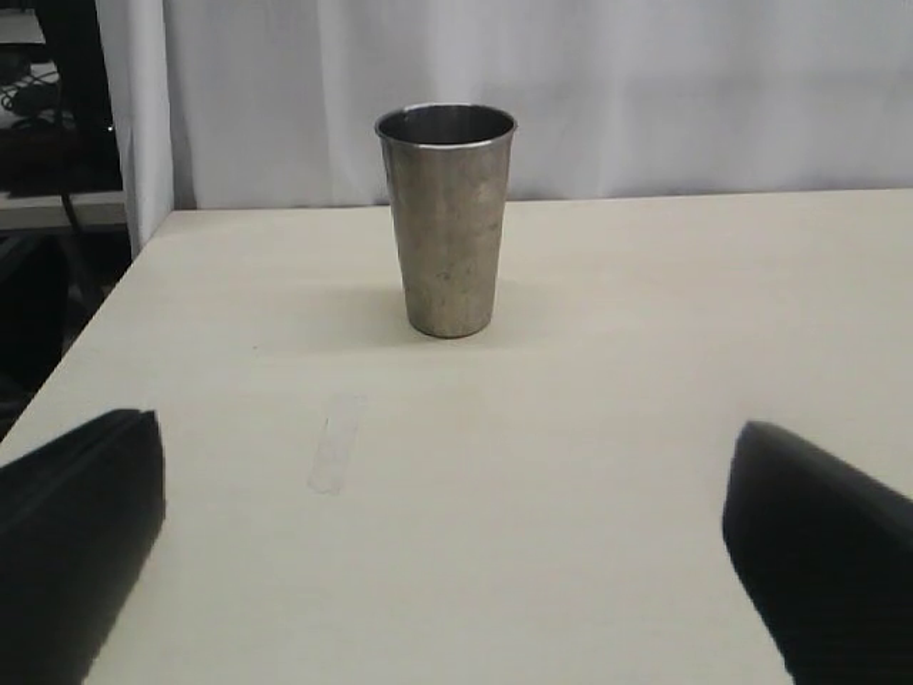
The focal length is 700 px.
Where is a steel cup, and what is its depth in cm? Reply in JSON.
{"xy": [445, 214], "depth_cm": 42.6}
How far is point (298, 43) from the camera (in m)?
0.595
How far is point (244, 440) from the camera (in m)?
0.402
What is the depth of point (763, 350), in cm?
46.2
